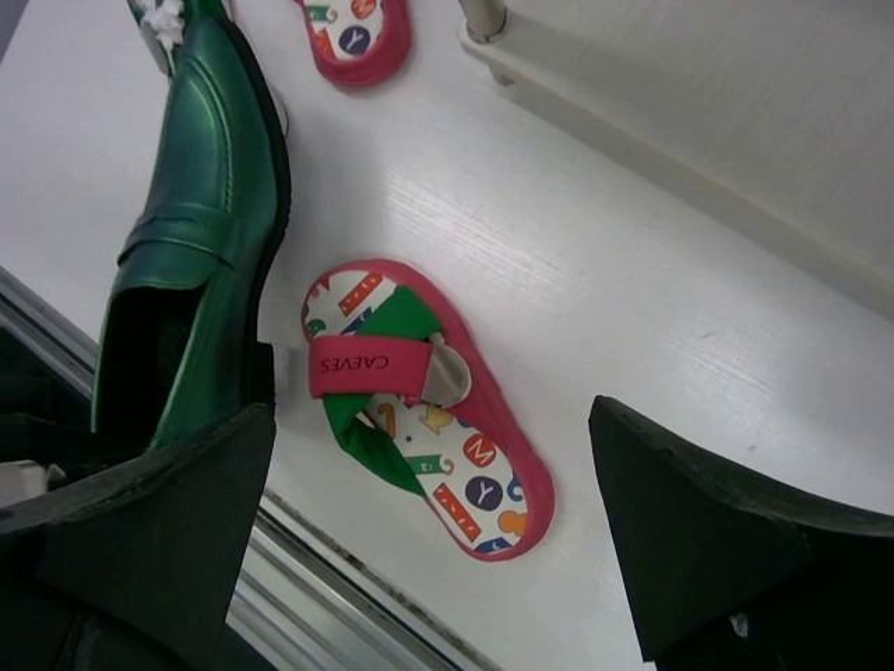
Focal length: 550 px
The camera is separated from the flip-flop at (408, 390) by 351 millimeters.
Relative to the end effector, the green sneaker at (185, 383) falls on the left.
The TCP must translate sideways to align with the flip-flop at (408, 390), by 20 millimeters left.
In the pointing direction, the distance still to close between the jaws and the green sneaker at (185, 383) is 104 millimeters.
